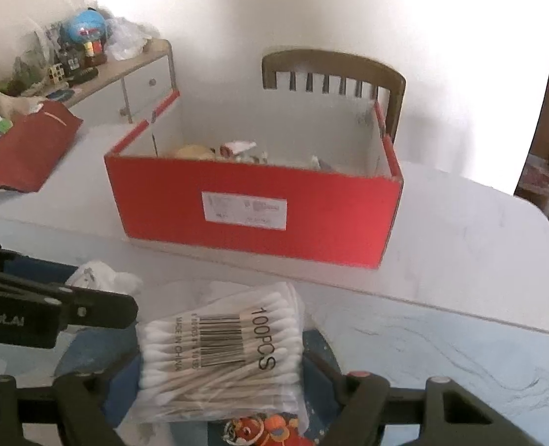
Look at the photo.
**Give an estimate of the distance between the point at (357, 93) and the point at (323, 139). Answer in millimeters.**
~696 millimeters.

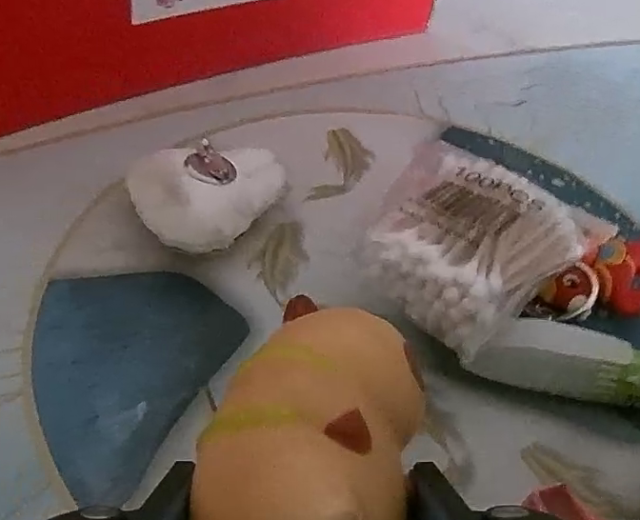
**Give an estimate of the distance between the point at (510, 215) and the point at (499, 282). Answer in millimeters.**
~31 millimeters.

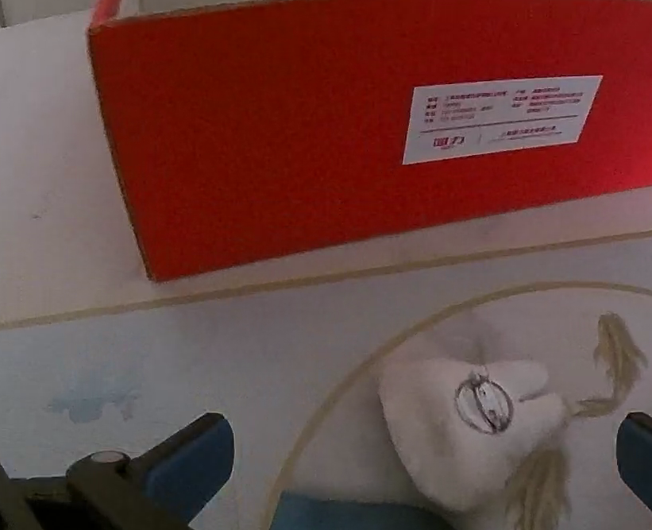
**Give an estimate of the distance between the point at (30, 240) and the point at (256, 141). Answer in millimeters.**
~129 millimeters.

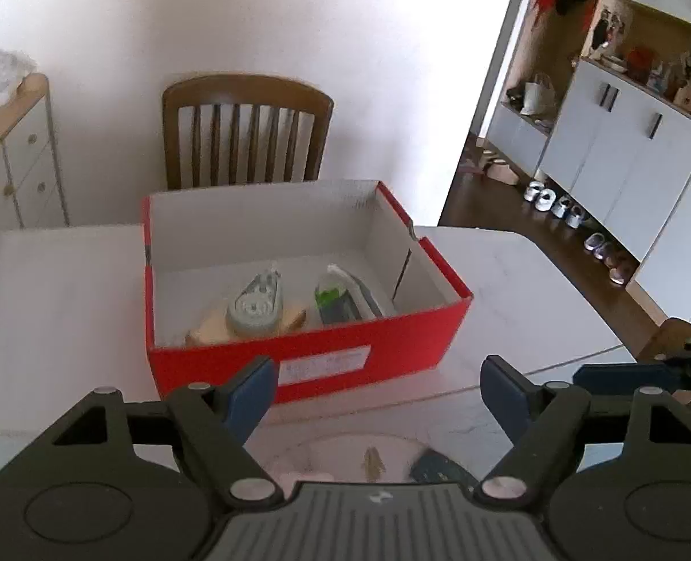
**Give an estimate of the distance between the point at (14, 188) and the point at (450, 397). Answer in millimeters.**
~936 millimeters.

